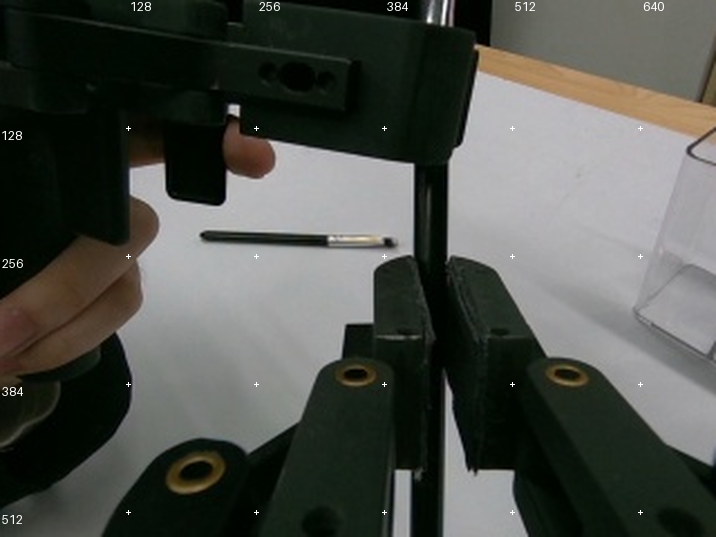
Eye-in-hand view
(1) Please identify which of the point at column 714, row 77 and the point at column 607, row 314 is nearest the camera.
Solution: Comparing the point at column 714, row 77 and the point at column 607, row 314, the smaller distance from the camera belongs to the point at column 607, row 314.
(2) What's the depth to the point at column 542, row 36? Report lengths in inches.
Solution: Along the camera's viewing axis, the point at column 542, row 36 is 60.2in out.
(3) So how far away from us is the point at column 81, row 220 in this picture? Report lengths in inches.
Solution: Along the camera's viewing axis, the point at column 81, row 220 is 5.1in out.
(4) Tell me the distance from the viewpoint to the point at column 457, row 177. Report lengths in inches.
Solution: The picture puts the point at column 457, row 177 at a depth of 14.7in.
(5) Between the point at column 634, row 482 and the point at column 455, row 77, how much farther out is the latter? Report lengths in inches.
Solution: From the camera, the point at column 455, row 77 is more distant than the point at column 634, row 482 by 1.0in.
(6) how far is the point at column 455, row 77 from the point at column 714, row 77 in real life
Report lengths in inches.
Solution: Measured in 3D, the distance from the point at column 714, row 77 to the point at column 455, row 77 is 60.6in.
